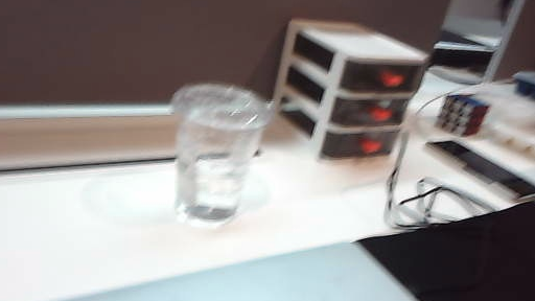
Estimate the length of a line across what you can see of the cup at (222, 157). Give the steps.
True size ≈ 13.7 cm
Endpoints: (222, 85), (222, 223)
Size in pixels = 223 − 85 = 138 px
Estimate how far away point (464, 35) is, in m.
1.670
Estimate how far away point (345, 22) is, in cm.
74.3
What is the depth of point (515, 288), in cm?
46.0
